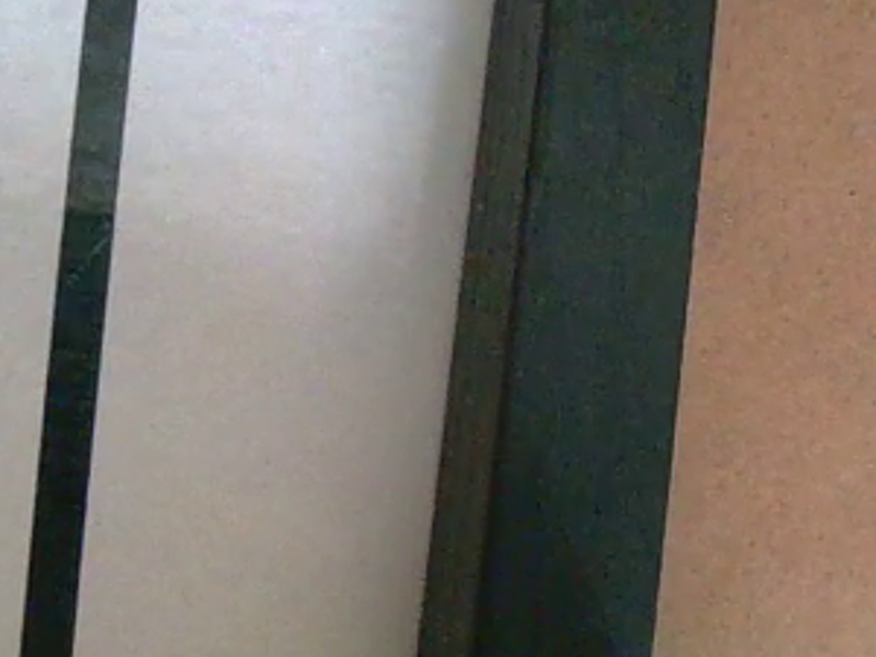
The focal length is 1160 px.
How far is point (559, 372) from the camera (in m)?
0.091
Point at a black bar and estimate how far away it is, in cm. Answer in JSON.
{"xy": [585, 191], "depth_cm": 9.2}
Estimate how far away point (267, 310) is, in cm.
9.8
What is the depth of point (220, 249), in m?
0.097
